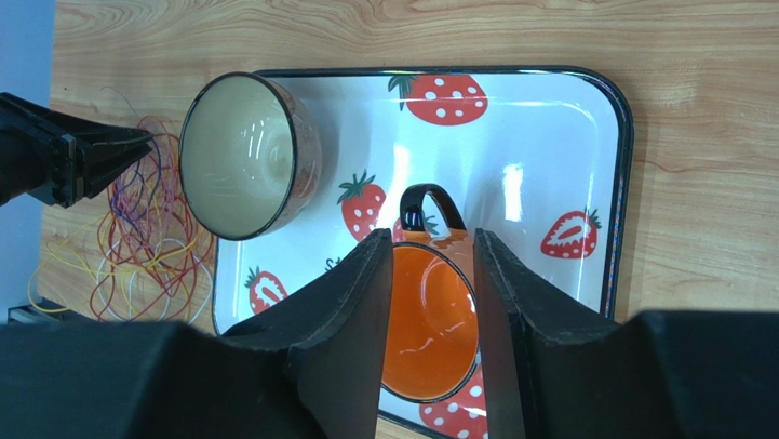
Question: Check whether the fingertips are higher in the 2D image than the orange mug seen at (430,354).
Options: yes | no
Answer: yes

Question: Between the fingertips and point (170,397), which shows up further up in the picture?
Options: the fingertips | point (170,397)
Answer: the fingertips

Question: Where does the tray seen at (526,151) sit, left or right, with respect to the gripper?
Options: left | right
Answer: right

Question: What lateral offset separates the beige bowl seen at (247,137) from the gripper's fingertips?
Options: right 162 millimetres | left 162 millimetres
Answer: left 162 millimetres

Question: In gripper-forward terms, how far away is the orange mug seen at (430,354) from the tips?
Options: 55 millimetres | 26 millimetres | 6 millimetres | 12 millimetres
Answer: 26 millimetres

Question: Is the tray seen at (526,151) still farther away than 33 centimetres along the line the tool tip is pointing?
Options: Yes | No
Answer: No

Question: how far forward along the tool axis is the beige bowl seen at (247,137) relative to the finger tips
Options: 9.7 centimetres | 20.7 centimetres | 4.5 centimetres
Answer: 20.7 centimetres

